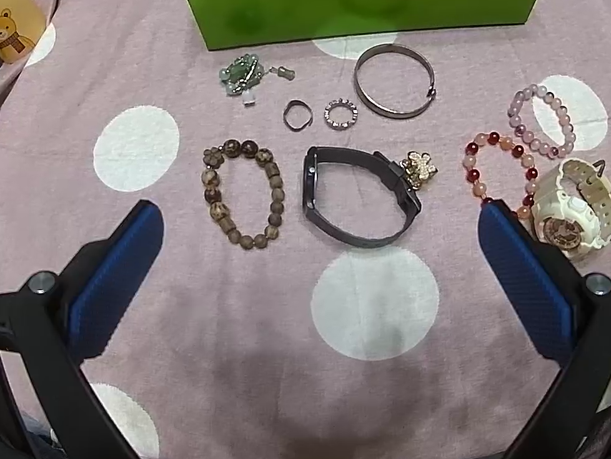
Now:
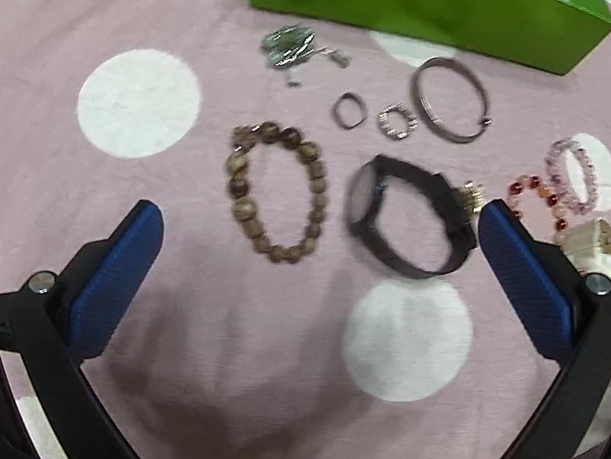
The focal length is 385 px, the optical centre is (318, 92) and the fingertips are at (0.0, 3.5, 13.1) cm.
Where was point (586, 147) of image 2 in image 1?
[556, 89]
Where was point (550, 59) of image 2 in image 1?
[504, 13]
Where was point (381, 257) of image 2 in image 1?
[333, 235]
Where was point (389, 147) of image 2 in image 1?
[336, 137]
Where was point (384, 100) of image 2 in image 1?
[330, 98]
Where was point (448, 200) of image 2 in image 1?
[390, 173]
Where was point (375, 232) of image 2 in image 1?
[316, 212]
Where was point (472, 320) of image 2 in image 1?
[439, 280]
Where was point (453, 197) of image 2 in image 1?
[394, 171]
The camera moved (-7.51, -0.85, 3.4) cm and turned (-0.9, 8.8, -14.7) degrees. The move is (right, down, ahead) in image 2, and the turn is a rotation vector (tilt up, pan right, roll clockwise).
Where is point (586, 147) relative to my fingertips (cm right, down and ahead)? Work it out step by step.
In image 1: (556, 89)
Lens distortion: too large to triangulate
Estimated depth ≈ 26.0 cm
Right of the camera ≈ 22.2 cm
Down from the camera ≈ 4.5 cm
Offset = (right, down, depth) − fingertips = (22.2, 4.5, 26.0) − (0.0, 3.5, 13.1) = (22.2, 1.0, 12.9) cm
Is that point where the fingertips would close? no
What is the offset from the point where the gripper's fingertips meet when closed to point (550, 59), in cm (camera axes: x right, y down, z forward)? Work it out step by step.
In image 1: (504, 13)
Lens distortion: too large to triangulate
Estimated depth ≈ 27.8 cm
Right of the camera ≈ 19.4 cm
Down from the camera ≈ -2.7 cm
Offset = (right, down, depth) − fingertips = (19.4, -2.7, 27.8) − (0.0, 3.5, 13.1) = (19.4, -6.2, 14.7) cm
Is that point where the fingertips would close? no
